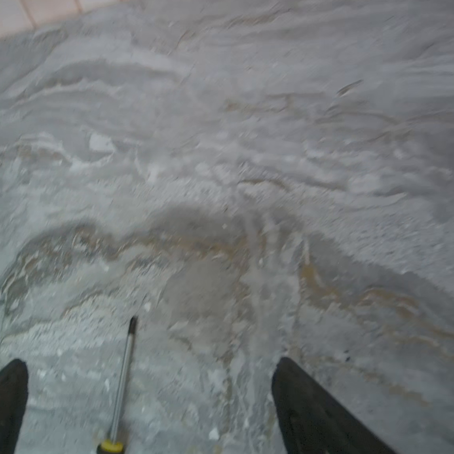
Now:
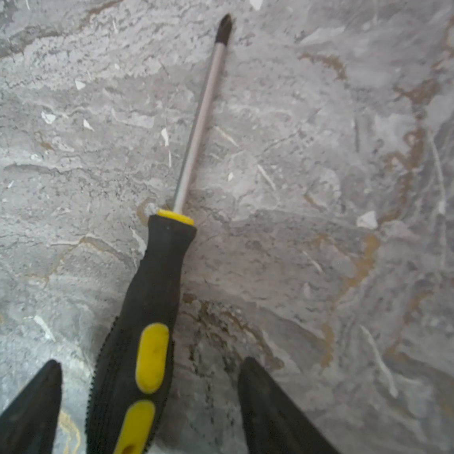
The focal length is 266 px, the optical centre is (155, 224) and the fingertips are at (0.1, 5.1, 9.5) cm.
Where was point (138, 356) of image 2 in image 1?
out of view
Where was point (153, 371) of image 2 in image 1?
out of view
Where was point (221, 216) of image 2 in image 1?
[140, 437]
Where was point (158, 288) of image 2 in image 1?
out of view
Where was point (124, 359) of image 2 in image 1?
out of view
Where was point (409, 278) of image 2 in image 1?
out of view
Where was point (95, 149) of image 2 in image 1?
[68, 394]
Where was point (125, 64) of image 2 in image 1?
[84, 340]
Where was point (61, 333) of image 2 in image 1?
out of view
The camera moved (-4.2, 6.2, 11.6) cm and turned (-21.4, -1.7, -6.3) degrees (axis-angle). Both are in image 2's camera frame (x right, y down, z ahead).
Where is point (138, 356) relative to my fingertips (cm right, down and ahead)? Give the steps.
In image 1: out of view, so can't triangulate
Estimated depth ~ 8.6 cm
Right of the camera ~ -0.5 cm
Down from the camera ~ 4.0 cm
From the fingertips = (right, down, depth) - fingertips = (-0.5, 4.0, 8.6) - (0.1, 5.1, 9.5) = (-0.6, -1.1, -0.9) cm
Between the fingers? maybe
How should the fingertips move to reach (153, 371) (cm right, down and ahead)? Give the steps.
In image 1: out of view, so can't triangulate
Estimated depth ~ 8.6 cm
Right of the camera ~ 0.0 cm
Down from the camera ~ 4.5 cm
From the fingertips = (right, down, depth) - fingertips = (0.0, 4.5, 8.6) - (0.1, 5.1, 9.5) = (-0.1, -0.6, -0.9) cm
Between the fingers? yes
